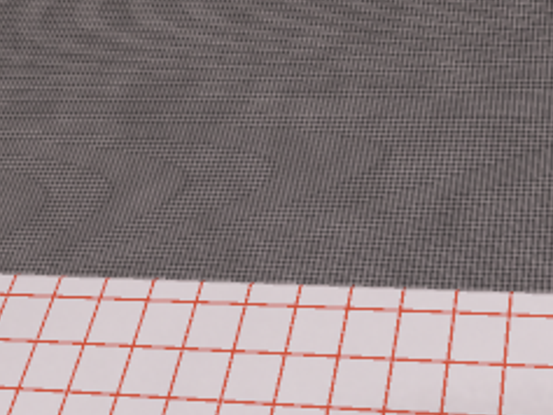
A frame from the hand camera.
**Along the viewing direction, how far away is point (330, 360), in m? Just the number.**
0.345

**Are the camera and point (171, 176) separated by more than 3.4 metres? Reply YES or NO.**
NO

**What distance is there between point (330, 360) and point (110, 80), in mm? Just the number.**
1448

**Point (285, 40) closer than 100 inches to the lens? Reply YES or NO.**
YES

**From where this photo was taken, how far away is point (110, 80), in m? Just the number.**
1.744

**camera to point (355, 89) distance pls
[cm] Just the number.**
160.1

